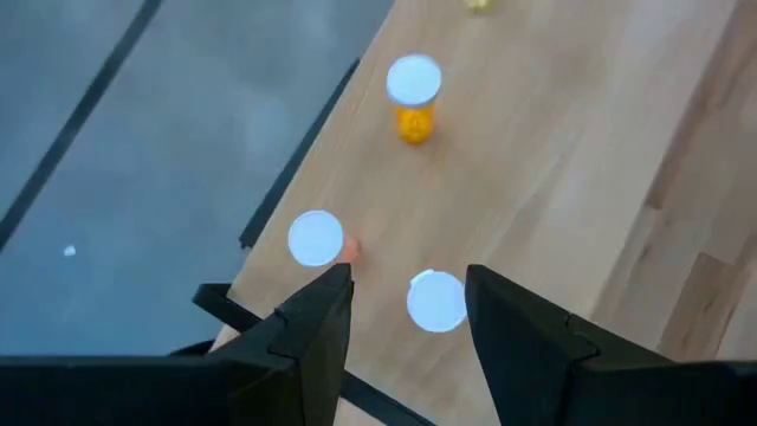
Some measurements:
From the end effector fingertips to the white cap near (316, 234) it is 8 centimetres.
